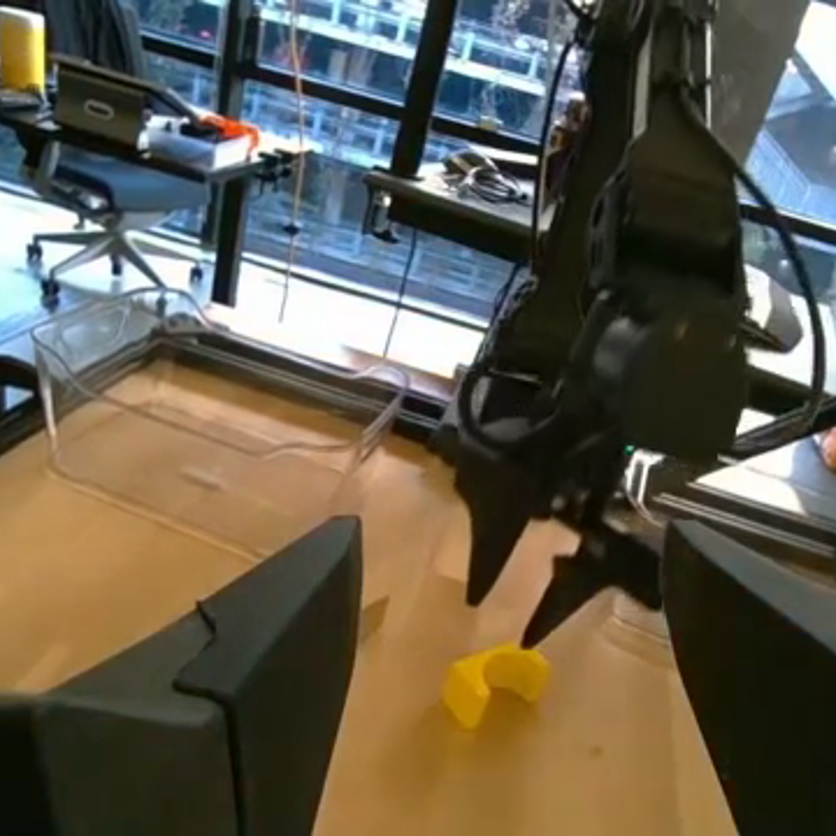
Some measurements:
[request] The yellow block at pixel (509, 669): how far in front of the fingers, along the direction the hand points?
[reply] 30.6 centimetres
